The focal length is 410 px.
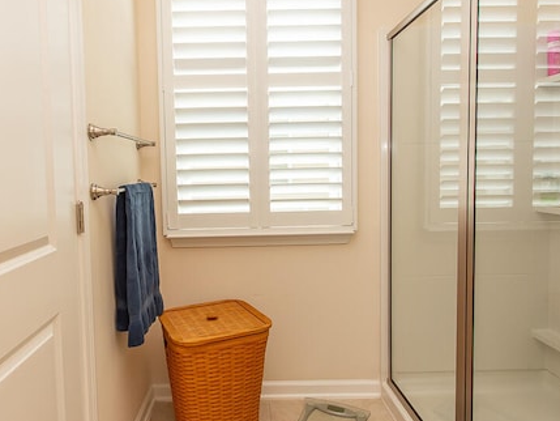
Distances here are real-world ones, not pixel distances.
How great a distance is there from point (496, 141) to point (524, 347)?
2.05 feet

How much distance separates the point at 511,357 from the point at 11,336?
1.37 metres

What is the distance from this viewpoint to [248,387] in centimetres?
166

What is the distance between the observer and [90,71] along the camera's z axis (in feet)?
4.07

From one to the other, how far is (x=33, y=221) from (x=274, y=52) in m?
1.41

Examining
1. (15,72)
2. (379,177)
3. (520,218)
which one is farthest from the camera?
(379,177)

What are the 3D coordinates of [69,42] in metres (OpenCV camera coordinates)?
(-0.57, -0.46, 1.07)

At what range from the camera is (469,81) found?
141 centimetres

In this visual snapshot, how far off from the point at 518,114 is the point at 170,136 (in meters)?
1.38

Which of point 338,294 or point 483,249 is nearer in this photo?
point 483,249

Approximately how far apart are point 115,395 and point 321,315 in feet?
3.42

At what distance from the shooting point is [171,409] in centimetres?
199

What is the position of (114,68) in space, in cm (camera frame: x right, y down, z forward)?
(-63, -54, 150)

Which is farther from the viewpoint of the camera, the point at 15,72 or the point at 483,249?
the point at 483,249

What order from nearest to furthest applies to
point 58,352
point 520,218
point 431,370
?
point 58,352, point 520,218, point 431,370

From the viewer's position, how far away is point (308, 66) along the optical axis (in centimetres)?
195

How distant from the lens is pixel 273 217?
2006 millimetres

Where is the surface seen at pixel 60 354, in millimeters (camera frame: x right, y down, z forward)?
(-563, 369, 1030)

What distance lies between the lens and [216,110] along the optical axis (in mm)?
1930

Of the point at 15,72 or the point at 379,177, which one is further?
the point at 379,177

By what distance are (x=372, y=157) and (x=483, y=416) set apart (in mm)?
1156

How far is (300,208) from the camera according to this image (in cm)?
202

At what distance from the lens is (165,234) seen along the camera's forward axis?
6.43 feet
